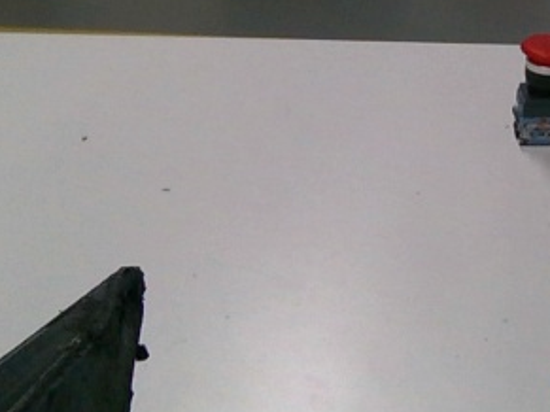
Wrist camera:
Find the distance between point (53, 199) and the camera. (in cm) Reply in plain English. -> Close to 51.6 cm.
Is the distance from the camera to point (33, 40) greater than the distance to point (545, 63)? Answer yes or no. -> yes
Tell me how far into the scene point (193, 259) sits, measured from the camera. (in cm) Reply in plain English. -> Depth: 45.3 cm.
Point (446, 210) vs point (416, 329): is the first one nearer the camera? Answer yes or no. -> no
How far does point (53, 199) sit from point (193, 259)? (in cm) Reply in plain English. -> I'd say 12.0 cm.
For this image, determine the depth of point (129, 59). (in cm) Reply in plain English. -> Maybe 67.2 cm.
